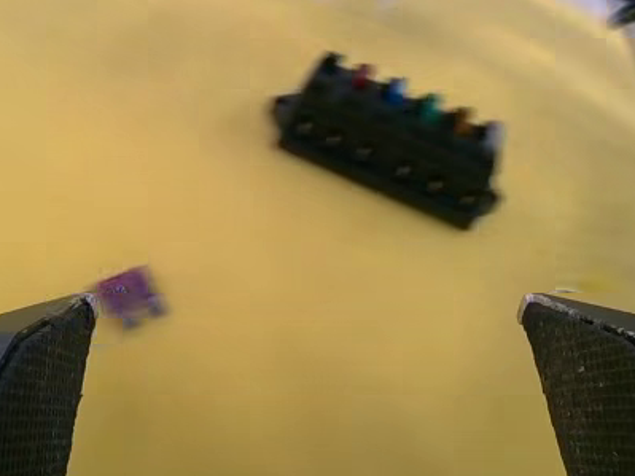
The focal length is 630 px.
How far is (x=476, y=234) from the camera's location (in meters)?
0.30

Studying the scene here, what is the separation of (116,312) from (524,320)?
0.14m

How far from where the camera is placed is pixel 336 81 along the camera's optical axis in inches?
11.26

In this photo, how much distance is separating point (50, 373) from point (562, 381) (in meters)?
0.07

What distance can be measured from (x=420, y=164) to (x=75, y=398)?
215mm

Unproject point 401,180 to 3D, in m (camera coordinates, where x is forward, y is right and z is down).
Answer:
(0.285, 0.036, -0.025)

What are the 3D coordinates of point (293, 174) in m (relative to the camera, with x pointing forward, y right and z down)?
(0.287, -0.012, -0.029)

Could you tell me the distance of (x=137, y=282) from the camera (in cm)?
21.0

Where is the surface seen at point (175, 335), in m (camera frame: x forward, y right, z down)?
(0.198, -0.046, 0.031)

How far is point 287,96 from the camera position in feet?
0.99

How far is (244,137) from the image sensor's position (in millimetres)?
295

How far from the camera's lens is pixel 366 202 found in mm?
288

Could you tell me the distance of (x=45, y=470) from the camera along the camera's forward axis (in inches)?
2.95

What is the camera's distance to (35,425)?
7.2 centimetres

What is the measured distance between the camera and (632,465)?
0.08 metres

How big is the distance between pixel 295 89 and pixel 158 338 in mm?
184
